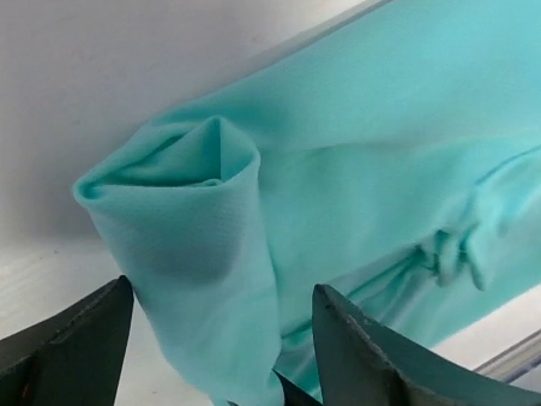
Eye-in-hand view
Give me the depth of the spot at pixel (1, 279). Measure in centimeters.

14.2 cm.

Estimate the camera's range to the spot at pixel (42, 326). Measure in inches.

3.9 in.

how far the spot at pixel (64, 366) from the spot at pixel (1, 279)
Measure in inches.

2.7 in.

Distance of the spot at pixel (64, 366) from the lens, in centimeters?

9.0 cm.

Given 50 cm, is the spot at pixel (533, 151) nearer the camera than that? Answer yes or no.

Yes.

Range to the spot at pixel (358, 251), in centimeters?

19.8 cm.

